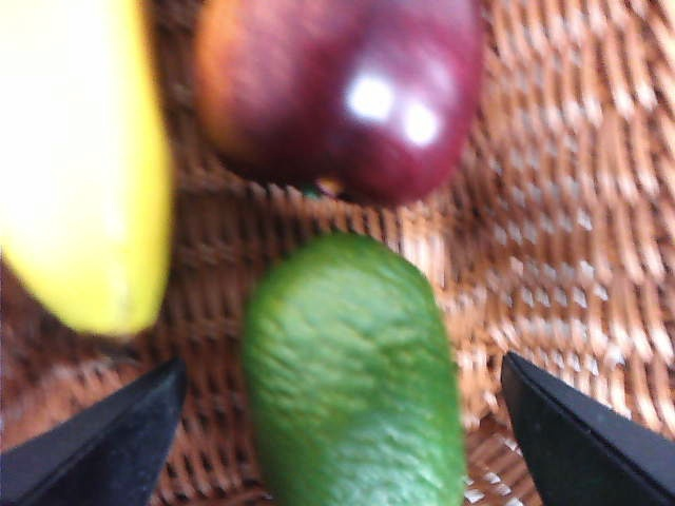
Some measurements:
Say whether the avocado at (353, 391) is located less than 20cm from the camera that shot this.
Yes.
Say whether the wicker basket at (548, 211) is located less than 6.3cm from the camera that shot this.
No.
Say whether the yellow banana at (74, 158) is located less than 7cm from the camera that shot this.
No.
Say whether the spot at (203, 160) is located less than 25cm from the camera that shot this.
Yes.
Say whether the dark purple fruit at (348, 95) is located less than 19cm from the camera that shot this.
Yes.
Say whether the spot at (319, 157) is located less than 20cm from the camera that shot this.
Yes.
